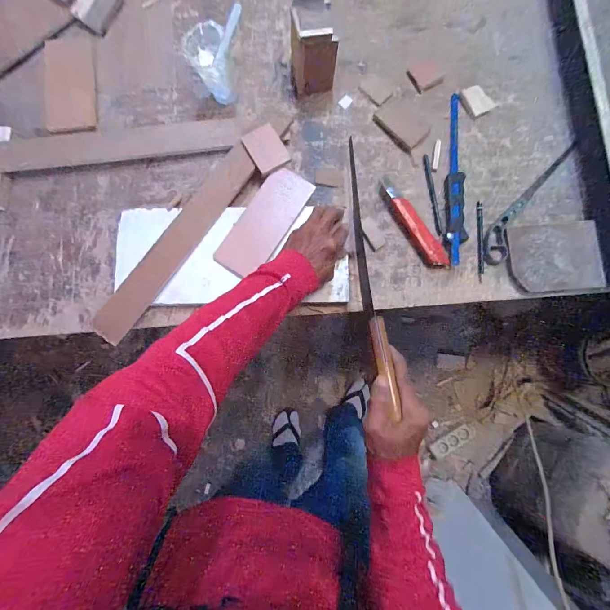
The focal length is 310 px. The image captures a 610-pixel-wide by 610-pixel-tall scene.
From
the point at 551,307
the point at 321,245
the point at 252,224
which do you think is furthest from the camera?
the point at 551,307

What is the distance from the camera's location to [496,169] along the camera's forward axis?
21.12 inches

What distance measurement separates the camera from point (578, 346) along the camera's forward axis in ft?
3.585

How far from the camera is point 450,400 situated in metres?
1.204

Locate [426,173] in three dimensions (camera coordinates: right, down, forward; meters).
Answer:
(0.206, -0.223, 0.528)

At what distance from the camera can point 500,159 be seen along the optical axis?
0.541 metres

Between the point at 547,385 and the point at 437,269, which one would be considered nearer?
the point at 437,269

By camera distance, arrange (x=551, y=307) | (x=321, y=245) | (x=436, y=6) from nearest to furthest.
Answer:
(x=321, y=245) → (x=436, y=6) → (x=551, y=307)

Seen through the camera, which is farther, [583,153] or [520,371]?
[520,371]

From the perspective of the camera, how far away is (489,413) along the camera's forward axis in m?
1.179

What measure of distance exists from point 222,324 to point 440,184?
43.8 centimetres

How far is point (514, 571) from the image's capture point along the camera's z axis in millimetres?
831

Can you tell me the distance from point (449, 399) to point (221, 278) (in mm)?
1074

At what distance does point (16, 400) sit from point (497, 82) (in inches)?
36.83

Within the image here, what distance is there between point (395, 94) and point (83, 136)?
0.554m

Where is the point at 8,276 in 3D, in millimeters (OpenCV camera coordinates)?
(-492, -48, 519)

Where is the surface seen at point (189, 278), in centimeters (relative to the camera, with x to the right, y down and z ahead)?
(-17.9, -4.1, 48.5)

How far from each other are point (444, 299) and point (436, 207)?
0.154 metres

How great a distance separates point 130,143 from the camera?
546 millimetres

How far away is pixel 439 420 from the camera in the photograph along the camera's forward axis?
119.5cm

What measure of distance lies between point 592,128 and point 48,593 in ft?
2.698

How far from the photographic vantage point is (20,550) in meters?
0.152

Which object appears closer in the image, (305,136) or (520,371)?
(305,136)
